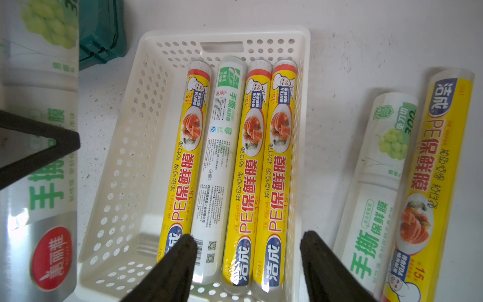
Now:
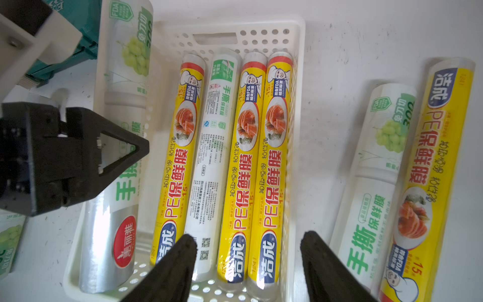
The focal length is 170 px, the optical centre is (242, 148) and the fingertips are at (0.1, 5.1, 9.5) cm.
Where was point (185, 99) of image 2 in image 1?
[192, 104]
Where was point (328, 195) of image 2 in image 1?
[332, 200]
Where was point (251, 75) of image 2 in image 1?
[257, 83]
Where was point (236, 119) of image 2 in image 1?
[242, 125]
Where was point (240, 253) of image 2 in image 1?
[245, 256]
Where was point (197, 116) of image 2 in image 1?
[204, 122]
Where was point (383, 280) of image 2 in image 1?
[385, 285]
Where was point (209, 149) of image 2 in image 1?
[215, 154]
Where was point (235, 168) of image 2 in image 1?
[241, 173]
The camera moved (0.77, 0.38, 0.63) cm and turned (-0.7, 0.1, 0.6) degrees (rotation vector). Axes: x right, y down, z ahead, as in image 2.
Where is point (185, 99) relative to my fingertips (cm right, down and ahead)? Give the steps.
Same point in image 1: (192, 104)
Lens distortion: small
Corrected for the turn = (192, 104) rotated by (0.7, -0.1, -0.6) degrees = (191, 102)
Shift in x = 191 - 185 = 6 px, too small to triangulate
Estimated depth: about 26.7 cm
Right of the camera: about -9.0 cm
Down from the camera: about -7.3 cm
From the fingertips = (right, down, depth) - fingertips = (-9.0, -7.3, 26.7) - (0.1, 5.1, 9.5) = (-9.1, -12.4, 17.2) cm
Would closing now pinch that exact spot? no
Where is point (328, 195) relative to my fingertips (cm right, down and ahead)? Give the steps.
Same point in image 1: (332, 200)
Lens distortion: small
Corrected for the turn = (332, 200) rotated by (0.7, -0.1, -0.6) degrees = (332, 197)
Shift in x = 332 - 328 = 4 px, too small to triangulate
Estimated depth: about 24.3 cm
Right of the camera: about 12.3 cm
Down from the camera: about 6.3 cm
From the fingertips = (right, down, depth) - fingertips = (12.3, 6.3, 24.3) - (0.1, 5.1, 9.5) = (12.2, 1.2, 14.8) cm
Would closing now pinch that exact spot? no
